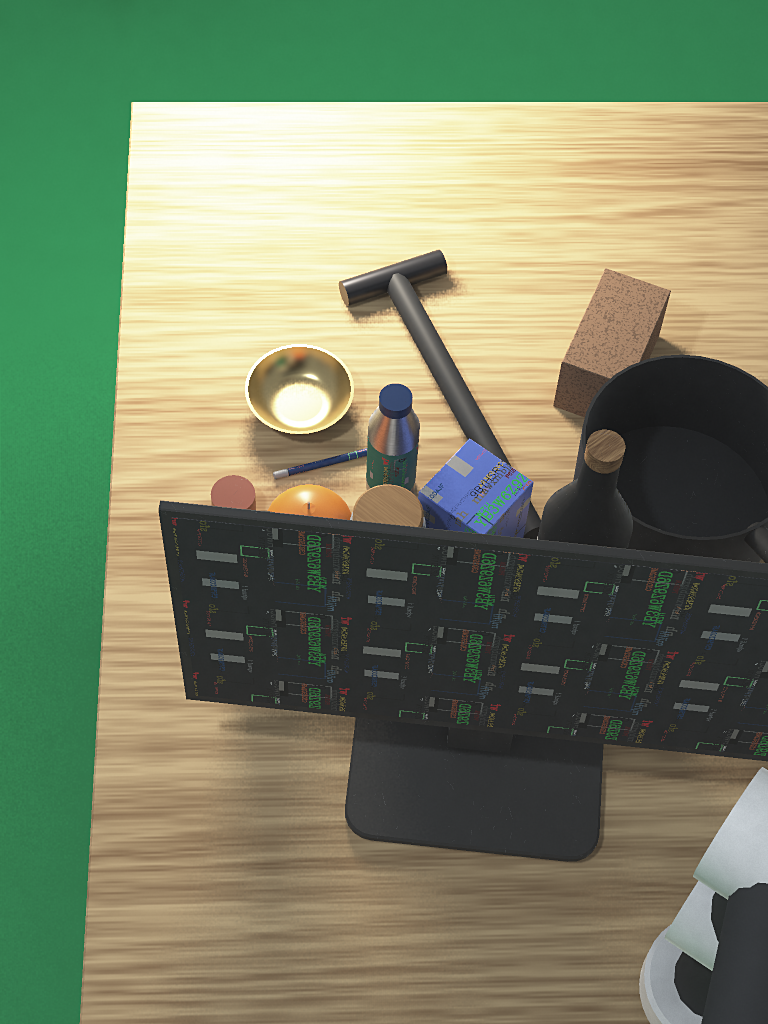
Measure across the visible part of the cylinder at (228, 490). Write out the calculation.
Real size ≈ 3.9 cm
Edge pixels: (212, 489), (254, 493)
Size in the image = √((254 − 212)² + (493 − 489)²) = 42 px
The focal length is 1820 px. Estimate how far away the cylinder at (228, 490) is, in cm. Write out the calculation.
Distance = focal length × real size / size in the image = 1820 × 3.9 / 42 = 169.0 cm
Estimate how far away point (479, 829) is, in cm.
156.0
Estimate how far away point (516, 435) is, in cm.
178.2
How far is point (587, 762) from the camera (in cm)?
159.5
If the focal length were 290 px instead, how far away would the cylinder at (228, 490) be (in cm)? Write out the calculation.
Distance = focal length × real size / size in the image = 290 × 3.9 / 42 = 26.9 cm
